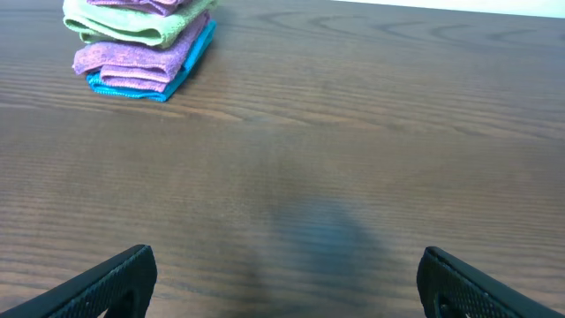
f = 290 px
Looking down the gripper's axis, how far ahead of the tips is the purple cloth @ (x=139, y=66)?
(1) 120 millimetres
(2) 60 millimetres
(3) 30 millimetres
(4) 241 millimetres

4

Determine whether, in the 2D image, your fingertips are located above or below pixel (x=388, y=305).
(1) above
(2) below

1

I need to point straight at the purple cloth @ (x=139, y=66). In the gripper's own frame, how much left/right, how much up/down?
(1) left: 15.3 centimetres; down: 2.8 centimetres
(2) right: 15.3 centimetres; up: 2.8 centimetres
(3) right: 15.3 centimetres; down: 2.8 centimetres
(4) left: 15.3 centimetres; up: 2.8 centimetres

4

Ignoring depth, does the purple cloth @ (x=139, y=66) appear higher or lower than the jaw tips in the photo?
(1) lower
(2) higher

2

